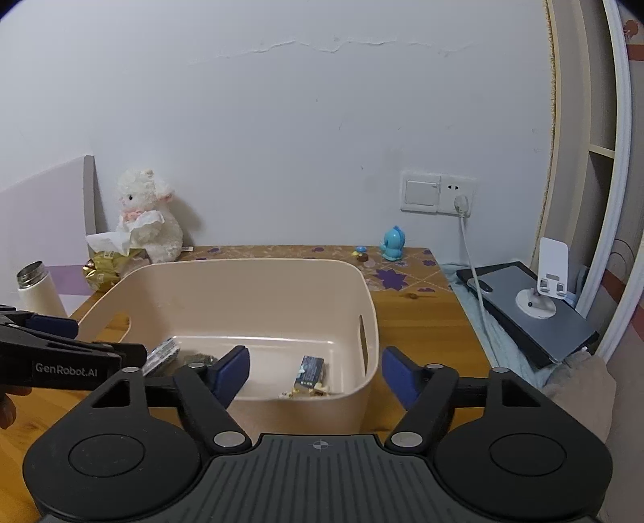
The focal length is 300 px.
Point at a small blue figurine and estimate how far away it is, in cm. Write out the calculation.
Pixel: (392, 244)
Endpoints: (389, 260), (395, 226)
Apparent size = √((395 - 389)² + (260 - 226)²) = 35 px
Physical size ≈ 7.2 cm
Depth = focal length × physical size / apparent size = 300 × 7.2 / 35 = 61.7 cm
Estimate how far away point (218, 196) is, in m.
0.641
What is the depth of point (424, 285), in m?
0.531
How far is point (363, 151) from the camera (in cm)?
58.1
